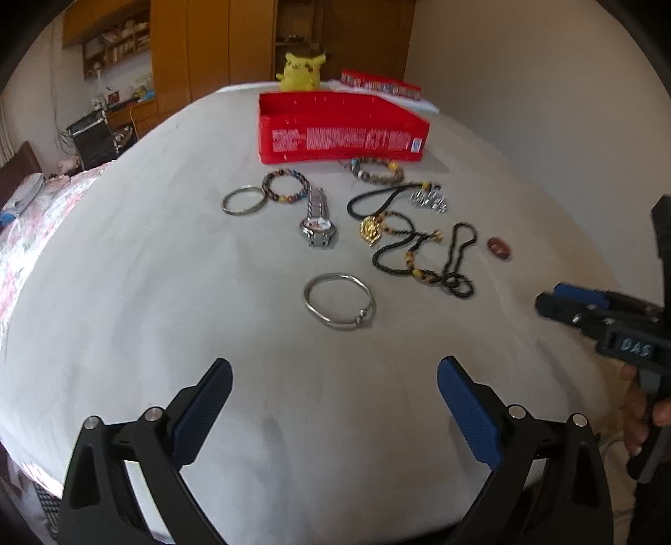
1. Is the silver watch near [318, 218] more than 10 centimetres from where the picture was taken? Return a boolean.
True
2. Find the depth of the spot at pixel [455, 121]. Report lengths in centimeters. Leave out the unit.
68.4
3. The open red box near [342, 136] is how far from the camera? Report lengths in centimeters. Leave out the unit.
29.9
